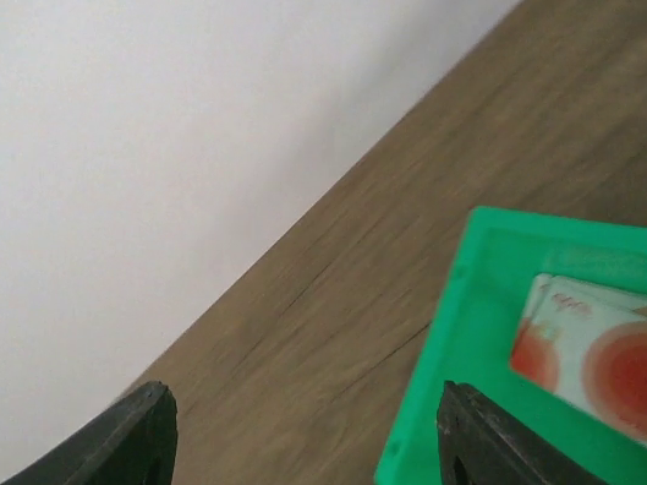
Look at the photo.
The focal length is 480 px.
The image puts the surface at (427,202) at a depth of 36.5 cm.
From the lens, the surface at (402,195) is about 38.3 cm away.
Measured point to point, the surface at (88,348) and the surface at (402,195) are 35.6 cm apart.
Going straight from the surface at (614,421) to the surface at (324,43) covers 29.4 cm.
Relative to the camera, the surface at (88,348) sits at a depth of 48.4 cm.
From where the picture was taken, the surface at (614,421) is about 23.1 cm away.
